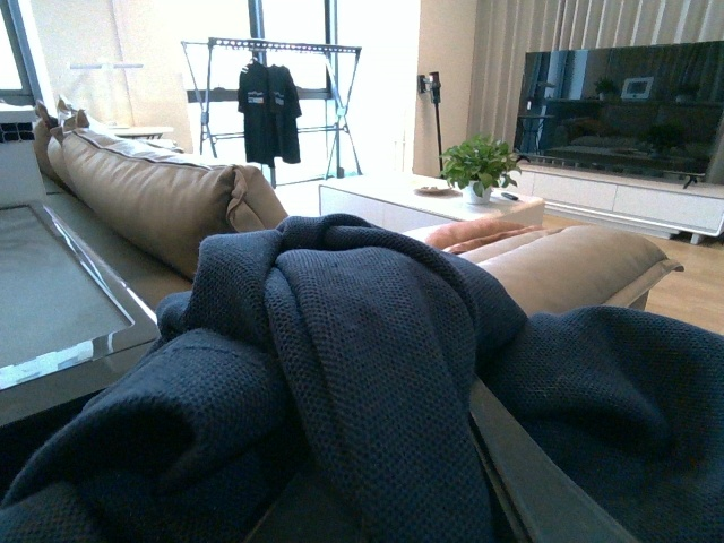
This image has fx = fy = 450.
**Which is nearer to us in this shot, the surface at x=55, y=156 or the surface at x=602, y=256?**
the surface at x=602, y=256

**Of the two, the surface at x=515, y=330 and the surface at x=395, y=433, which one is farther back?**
the surface at x=515, y=330

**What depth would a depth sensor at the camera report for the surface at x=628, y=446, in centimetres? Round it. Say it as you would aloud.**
nine centimetres

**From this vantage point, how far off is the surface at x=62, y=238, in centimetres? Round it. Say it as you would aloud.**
forty-six centimetres

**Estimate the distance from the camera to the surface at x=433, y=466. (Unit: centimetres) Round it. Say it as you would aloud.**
six centimetres

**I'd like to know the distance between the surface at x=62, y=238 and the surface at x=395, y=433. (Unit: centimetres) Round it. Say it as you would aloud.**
fifty-one centimetres

